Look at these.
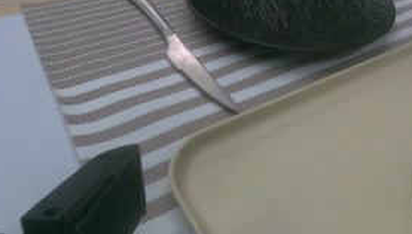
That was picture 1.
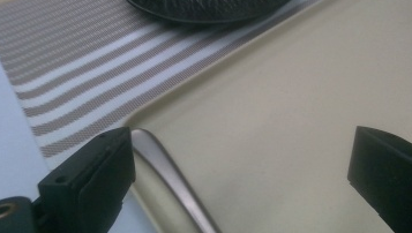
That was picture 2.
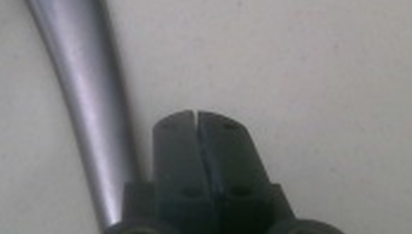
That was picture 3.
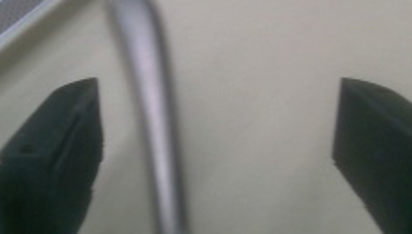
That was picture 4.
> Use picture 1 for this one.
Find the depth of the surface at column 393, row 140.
0.211 meters
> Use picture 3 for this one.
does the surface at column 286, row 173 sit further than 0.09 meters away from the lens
yes
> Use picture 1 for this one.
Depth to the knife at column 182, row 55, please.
0.285 meters
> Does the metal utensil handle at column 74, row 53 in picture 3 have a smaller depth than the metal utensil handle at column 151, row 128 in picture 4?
yes
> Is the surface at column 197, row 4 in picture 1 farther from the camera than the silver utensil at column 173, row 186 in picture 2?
yes
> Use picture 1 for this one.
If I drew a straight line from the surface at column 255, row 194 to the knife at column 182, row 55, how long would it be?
0.146 meters
